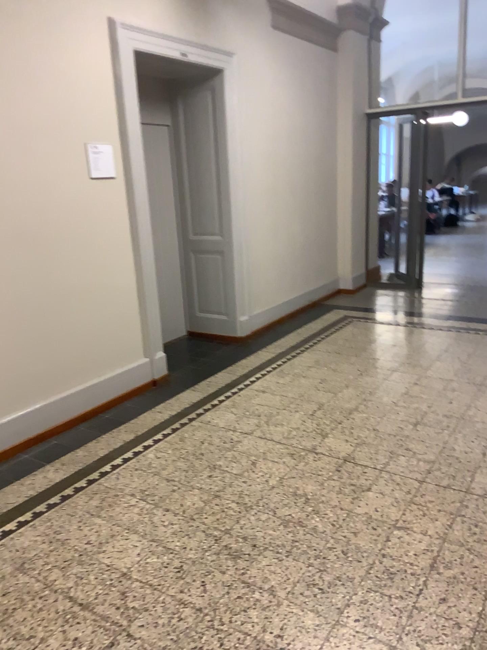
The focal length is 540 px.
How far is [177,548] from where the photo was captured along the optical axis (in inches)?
87.6

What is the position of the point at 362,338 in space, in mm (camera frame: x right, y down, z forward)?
(1079, 178, 4836)

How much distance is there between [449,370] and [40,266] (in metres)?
2.91

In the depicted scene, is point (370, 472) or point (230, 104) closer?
point (370, 472)

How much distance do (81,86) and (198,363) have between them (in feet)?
7.26

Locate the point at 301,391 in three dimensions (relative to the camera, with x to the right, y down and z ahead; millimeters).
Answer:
(415, 511, 3768)

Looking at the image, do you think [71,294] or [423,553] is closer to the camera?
[423,553]

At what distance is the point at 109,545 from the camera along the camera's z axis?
7.41 ft

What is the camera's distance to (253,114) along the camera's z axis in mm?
4988

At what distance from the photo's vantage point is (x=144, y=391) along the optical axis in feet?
12.9

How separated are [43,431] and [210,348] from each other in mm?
1858

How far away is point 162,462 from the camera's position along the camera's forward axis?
115 inches

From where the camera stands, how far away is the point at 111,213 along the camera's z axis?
3.65 meters

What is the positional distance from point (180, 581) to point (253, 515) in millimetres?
487

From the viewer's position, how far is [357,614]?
6.05 ft

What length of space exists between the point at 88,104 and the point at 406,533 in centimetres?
301

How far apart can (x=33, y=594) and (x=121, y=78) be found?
10.00 ft

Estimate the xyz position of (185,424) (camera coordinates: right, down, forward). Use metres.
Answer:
(-0.36, 0.66, 3.35)

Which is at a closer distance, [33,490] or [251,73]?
[33,490]

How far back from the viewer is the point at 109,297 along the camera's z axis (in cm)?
371

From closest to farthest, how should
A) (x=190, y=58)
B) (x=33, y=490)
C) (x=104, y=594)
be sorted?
(x=104, y=594) → (x=33, y=490) → (x=190, y=58)

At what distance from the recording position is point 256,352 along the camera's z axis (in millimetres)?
4605

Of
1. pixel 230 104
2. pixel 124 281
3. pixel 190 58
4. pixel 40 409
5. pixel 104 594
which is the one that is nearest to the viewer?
pixel 104 594
